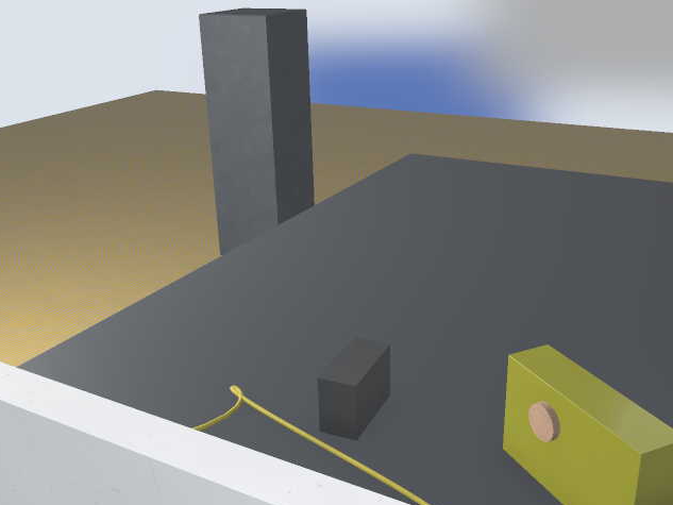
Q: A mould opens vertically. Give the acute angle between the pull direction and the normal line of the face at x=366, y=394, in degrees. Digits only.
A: 90
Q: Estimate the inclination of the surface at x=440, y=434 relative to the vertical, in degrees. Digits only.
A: 90
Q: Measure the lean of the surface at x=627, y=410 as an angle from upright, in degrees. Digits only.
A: 90
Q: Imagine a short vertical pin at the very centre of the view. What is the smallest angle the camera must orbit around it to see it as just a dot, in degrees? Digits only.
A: 68
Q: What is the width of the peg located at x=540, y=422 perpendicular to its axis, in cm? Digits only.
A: 4
